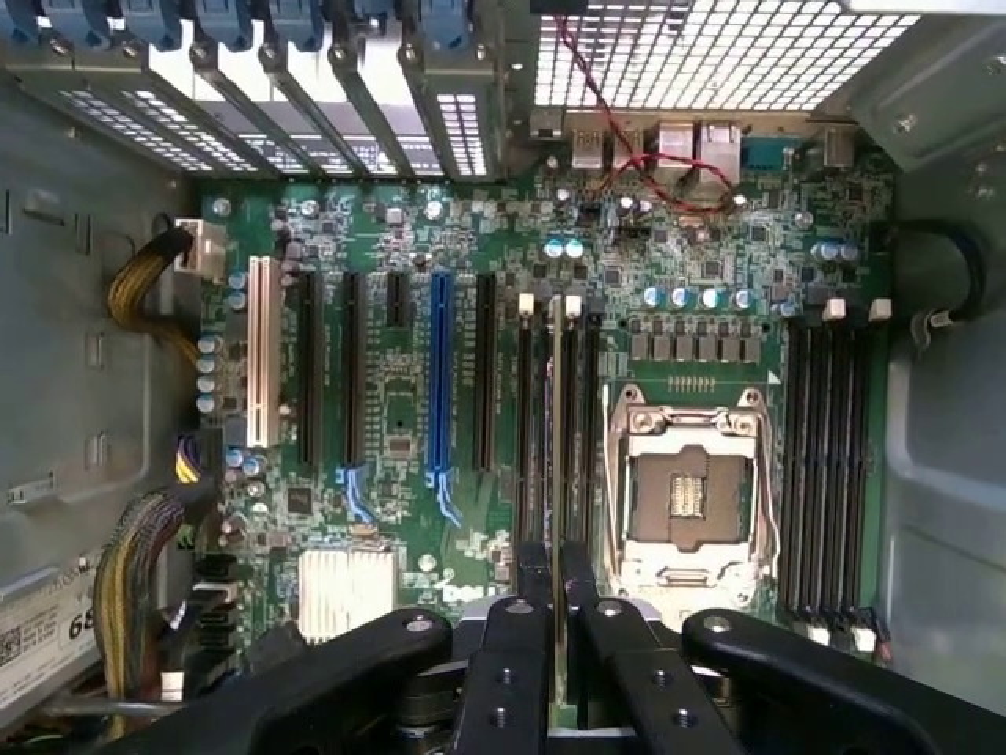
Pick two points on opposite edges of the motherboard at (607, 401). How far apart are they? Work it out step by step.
Actual size ≈ 31.8 cm
Edges: (201, 417), (881, 391)
Size in pixels = √((881 - 201)² + (417 - 391)²) = 680 px
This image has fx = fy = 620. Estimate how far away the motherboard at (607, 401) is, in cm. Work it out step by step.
Depth = focal length · actual size / size in pixels = 620 · 31.8 / 680 = 29.0 cm
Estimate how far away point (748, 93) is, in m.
0.228
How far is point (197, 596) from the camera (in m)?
0.283
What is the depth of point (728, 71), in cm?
21.0
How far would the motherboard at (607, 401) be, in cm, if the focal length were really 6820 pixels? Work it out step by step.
Depth = focal length · actual size / size in pixels = 6820 · 31.8 / 680 = 318.9 cm
